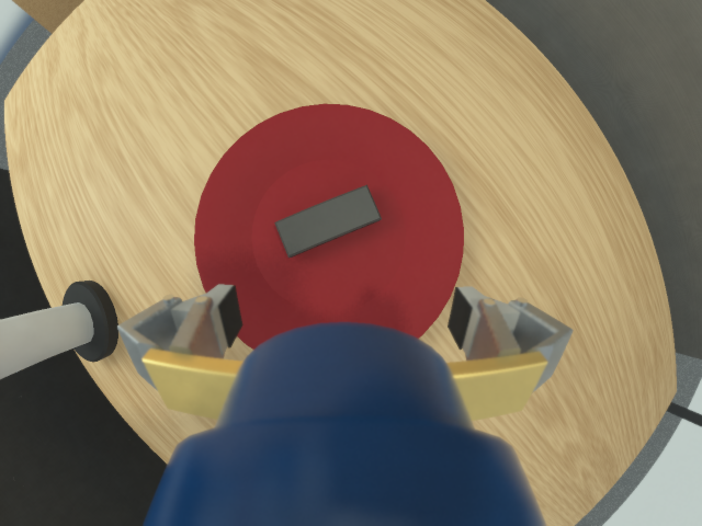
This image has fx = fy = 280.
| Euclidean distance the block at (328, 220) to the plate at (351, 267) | 4 cm. |
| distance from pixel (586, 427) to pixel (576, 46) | 60 cm. |
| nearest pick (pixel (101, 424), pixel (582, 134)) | Pixel (582, 134). |
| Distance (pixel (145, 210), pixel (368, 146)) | 22 cm. |
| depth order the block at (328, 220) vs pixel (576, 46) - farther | Pixel (576, 46). |
